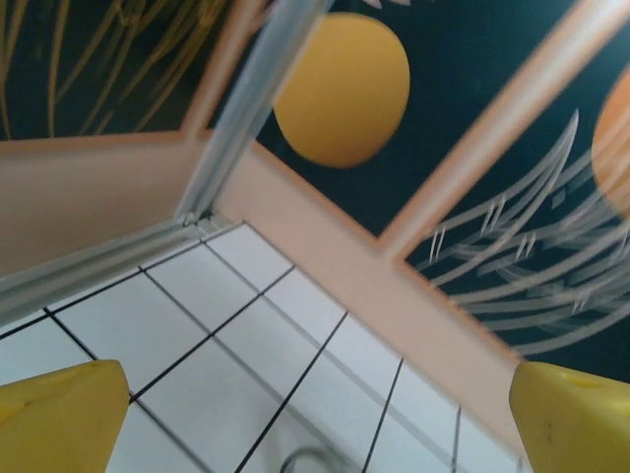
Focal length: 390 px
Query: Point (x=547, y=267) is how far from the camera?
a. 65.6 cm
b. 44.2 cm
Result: b
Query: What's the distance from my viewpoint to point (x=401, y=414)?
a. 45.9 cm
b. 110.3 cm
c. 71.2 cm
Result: a
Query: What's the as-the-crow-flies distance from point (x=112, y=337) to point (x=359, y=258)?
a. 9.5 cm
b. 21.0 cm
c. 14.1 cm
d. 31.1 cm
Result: d
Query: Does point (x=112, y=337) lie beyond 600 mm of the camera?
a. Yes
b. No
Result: b
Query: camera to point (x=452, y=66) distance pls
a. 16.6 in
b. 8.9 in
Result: a
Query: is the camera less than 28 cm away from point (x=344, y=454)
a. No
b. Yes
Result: a
